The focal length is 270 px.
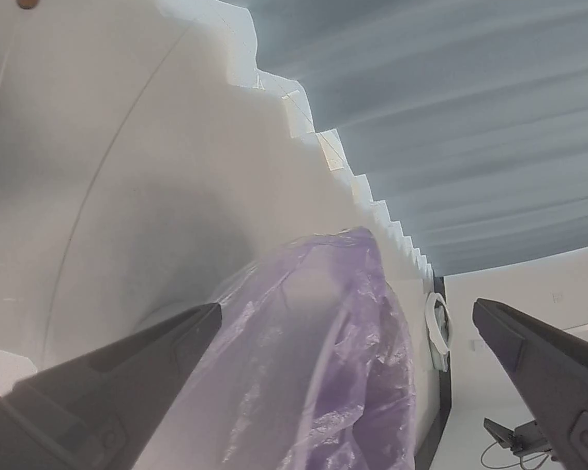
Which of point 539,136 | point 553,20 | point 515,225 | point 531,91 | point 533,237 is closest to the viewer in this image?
point 553,20

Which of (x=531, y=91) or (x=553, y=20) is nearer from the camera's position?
(x=553, y=20)

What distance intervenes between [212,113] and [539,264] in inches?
91.02

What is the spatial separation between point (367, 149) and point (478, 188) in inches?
18.49

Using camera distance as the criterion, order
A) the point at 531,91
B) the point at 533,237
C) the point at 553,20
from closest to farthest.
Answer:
the point at 553,20 < the point at 531,91 < the point at 533,237

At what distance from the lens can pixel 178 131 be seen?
1.105 feet

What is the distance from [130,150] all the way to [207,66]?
20.2 cm

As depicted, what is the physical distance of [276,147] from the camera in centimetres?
51.8

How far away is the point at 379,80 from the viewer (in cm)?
47.0

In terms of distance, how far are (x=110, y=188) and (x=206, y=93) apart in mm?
212

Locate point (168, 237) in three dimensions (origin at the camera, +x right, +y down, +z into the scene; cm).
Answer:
(-15.3, 0.7, 32.5)

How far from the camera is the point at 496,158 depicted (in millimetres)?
620

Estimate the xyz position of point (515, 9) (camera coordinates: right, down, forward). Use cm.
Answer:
(38.6, -38.7, 26.1)

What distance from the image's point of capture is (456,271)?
1.867 meters

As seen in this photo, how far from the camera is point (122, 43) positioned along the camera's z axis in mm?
257

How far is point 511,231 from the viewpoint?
1.056 m

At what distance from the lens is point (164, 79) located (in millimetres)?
313

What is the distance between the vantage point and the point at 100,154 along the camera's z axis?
251mm

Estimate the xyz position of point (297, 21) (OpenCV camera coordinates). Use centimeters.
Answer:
(-0.7, -34.2, 35.1)

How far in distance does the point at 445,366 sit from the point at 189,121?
206.0cm

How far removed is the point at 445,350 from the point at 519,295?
2.487 feet

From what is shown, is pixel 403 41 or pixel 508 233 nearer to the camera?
pixel 403 41

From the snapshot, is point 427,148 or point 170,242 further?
point 427,148
